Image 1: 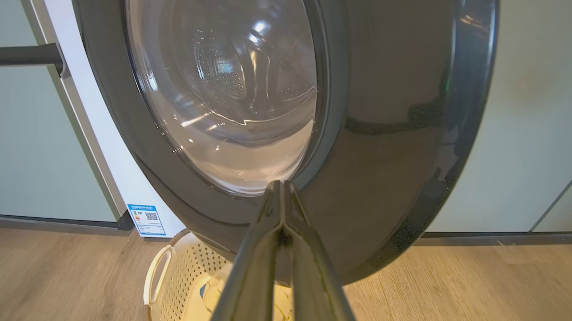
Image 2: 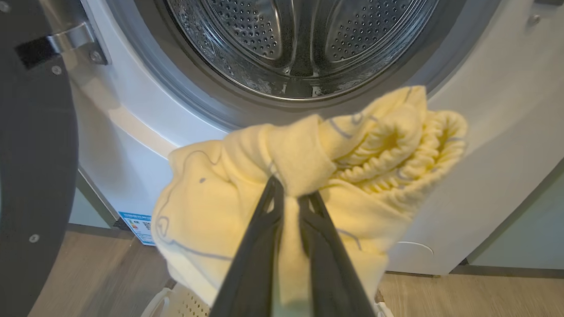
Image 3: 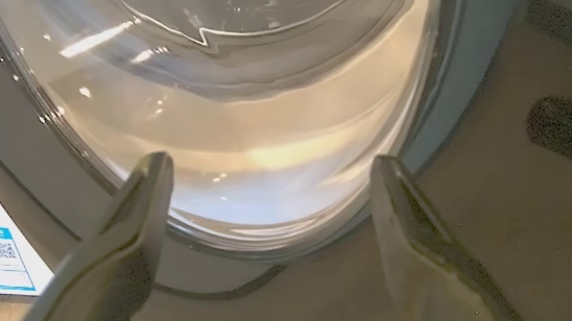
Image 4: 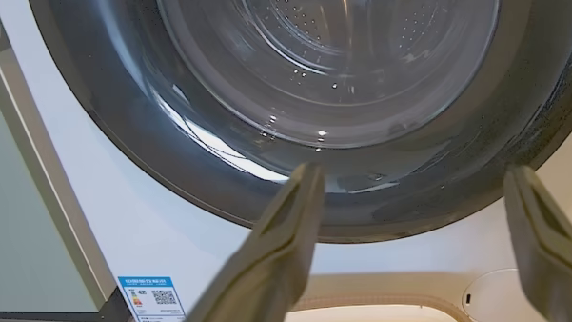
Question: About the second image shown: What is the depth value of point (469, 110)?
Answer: 9.4 inches

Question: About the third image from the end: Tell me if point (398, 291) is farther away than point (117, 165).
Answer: yes

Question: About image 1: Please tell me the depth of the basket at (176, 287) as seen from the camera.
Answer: 18.9 inches

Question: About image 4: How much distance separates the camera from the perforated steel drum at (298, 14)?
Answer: 16.7 inches

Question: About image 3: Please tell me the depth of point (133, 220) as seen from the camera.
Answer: 3.3 inches

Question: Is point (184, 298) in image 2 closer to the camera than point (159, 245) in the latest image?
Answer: yes

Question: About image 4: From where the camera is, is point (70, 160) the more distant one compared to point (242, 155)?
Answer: yes

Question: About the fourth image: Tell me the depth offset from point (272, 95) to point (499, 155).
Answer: -2.8 inches

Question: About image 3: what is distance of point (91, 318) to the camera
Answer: 2.8 inches

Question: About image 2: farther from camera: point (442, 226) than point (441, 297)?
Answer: no

